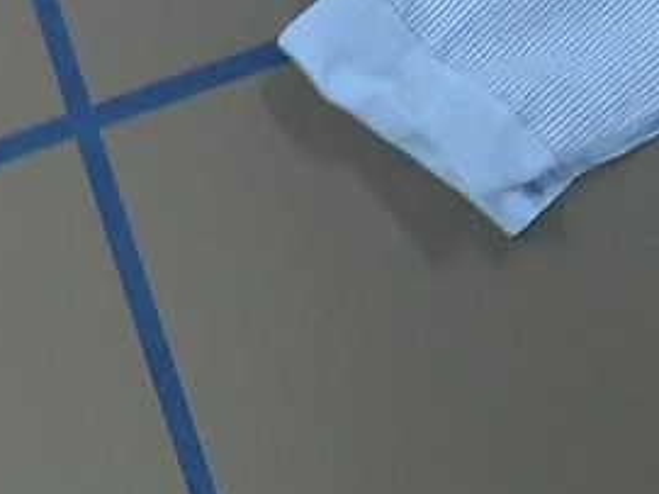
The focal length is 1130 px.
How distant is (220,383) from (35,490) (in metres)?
0.08

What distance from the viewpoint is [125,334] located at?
431 mm

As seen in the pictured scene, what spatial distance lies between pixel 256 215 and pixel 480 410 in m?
0.11

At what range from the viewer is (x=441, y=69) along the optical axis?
0.44m

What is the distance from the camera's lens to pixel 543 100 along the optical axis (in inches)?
17.10

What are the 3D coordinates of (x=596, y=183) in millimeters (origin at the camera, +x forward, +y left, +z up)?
(444, -99, 24)

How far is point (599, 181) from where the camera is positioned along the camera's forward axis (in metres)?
0.44

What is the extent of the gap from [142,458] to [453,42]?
198 millimetres

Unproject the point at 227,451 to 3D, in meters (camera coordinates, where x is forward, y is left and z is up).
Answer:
(0.429, 0.039, -0.078)

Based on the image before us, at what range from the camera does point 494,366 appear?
43.6 cm

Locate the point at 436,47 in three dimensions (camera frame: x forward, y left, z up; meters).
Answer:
(0.442, -0.040, 0.076)

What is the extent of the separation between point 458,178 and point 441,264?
3.4 centimetres

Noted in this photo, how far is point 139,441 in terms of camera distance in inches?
16.82

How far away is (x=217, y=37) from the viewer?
1.452 feet

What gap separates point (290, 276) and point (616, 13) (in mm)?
159

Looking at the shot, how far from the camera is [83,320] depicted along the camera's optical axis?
430mm

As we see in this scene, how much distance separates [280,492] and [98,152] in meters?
0.15

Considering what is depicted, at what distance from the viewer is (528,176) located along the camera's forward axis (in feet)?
1.40
